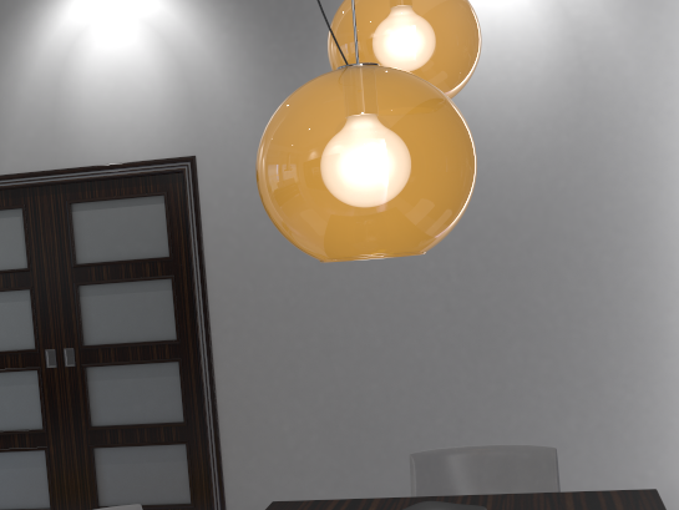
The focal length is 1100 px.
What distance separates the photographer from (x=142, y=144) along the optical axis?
19.4 ft

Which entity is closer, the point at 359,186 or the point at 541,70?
the point at 359,186

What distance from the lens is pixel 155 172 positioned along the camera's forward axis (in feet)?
19.3

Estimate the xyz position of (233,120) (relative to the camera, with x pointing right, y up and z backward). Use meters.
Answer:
(-0.56, 0.70, -5.81)

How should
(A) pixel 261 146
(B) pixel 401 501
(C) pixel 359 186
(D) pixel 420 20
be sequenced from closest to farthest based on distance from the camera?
1. (C) pixel 359 186
2. (A) pixel 261 146
3. (D) pixel 420 20
4. (B) pixel 401 501

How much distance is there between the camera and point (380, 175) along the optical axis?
163cm

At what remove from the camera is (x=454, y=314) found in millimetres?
5653

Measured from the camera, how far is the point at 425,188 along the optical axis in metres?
1.66

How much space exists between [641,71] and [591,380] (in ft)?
5.03

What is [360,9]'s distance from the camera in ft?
8.14

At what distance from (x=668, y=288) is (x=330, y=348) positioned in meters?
1.71

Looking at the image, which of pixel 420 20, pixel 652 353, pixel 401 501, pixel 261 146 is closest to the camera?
pixel 261 146

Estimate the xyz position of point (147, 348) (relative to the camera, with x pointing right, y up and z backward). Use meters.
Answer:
(-1.04, -0.51, -5.95)

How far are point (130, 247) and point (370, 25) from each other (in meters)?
3.74

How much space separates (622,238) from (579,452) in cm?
109

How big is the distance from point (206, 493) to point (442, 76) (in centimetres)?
394

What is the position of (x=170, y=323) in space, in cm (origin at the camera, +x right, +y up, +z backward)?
(-92, -37, -595)

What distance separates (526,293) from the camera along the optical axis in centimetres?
559

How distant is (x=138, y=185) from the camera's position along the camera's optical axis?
234 inches

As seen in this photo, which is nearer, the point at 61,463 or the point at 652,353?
the point at 652,353

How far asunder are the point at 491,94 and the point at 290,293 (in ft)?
4.73

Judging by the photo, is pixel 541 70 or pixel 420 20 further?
pixel 541 70

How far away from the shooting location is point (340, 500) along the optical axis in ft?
10.8
